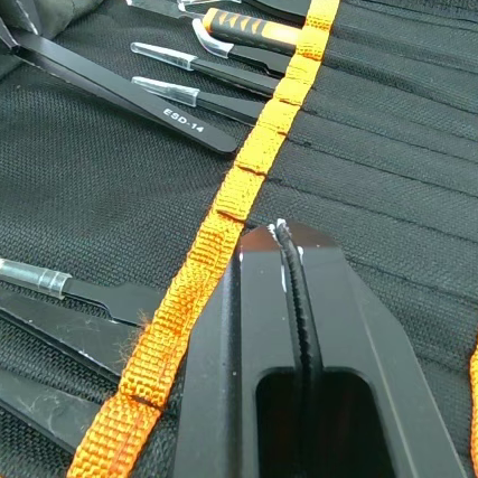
**To nest the tool roll onto the orange-and-black ribbed grip, which horizontal direction must the tool roll move as the camera sees it: left or right?
A: right B: left**
B: left

**Sweeping sideways from the photo's centre, which direction gets you to the tool roll before you hit the edge, left or right?
A: left B: right**
B: right

**If y grows downward from the top of the photo, does the tool roll have a smaller y than the orange-and-black ribbed grip?
A: yes B: no**
B: no

**Ranked by vertical place in the image, with rank 1 nearest the top edge, which of the tool roll or the orange-and-black ribbed grip has the higher-numbered rank?
A: the orange-and-black ribbed grip B: the tool roll**
B: the tool roll

